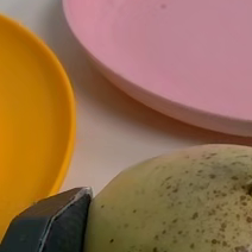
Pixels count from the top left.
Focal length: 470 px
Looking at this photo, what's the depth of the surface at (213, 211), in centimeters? 7.6 centimeters, roughly.
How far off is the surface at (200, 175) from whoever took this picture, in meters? That's 0.084 meters.
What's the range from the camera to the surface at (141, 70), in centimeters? I'd say 23.4 centimeters.
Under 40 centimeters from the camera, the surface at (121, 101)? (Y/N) Y
